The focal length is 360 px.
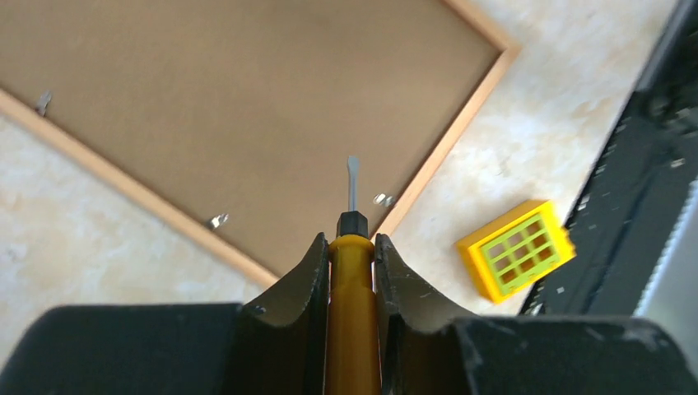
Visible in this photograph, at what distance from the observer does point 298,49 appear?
1.075ft

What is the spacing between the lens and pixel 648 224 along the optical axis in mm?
395

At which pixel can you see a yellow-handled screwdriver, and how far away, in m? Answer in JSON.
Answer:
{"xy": [355, 304], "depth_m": 0.109}

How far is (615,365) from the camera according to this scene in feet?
0.102

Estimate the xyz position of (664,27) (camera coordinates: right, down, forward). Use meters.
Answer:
(0.353, -0.194, 0.402)

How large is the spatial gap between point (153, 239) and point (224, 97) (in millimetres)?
143

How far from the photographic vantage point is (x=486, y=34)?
0.352m

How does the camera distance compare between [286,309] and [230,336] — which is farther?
[286,309]

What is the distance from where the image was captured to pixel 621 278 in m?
0.390

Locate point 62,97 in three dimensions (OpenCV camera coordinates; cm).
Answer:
(-24.8, -8.4, 29.7)

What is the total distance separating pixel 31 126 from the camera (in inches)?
11.46

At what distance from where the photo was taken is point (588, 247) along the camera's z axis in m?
0.387

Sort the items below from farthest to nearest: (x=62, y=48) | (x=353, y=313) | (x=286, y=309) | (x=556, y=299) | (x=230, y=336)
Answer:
(x=556, y=299)
(x=62, y=48)
(x=353, y=313)
(x=286, y=309)
(x=230, y=336)

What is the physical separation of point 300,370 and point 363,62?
31.9cm

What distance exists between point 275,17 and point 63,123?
0.204 m

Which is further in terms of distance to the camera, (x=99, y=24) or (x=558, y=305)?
(x=558, y=305)

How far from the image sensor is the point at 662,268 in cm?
40.1

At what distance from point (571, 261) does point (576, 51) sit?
22.9 cm
